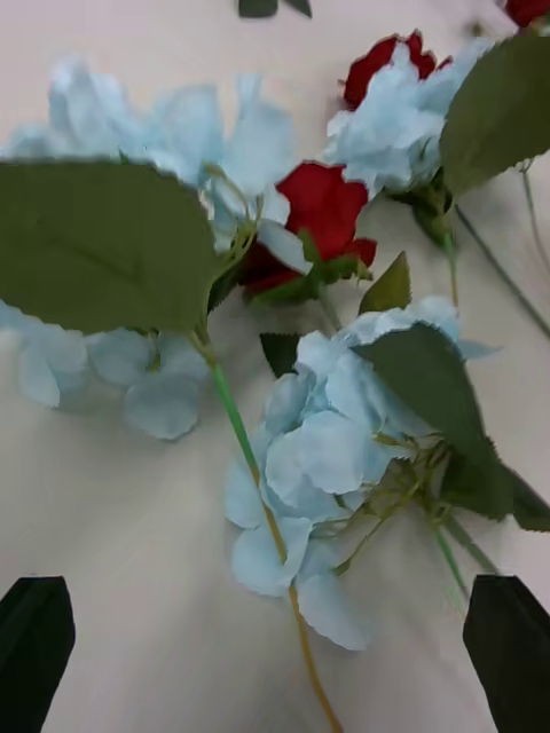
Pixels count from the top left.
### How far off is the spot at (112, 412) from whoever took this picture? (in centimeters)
roughly 21.8 centimeters

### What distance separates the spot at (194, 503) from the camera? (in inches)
roughly 8.5 inches

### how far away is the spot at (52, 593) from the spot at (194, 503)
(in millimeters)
roughly 123 millimeters

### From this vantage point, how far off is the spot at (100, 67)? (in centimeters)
roughly 30.6 centimeters

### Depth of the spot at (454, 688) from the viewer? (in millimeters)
roughly 233 millimeters

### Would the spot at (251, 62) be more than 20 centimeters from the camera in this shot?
yes

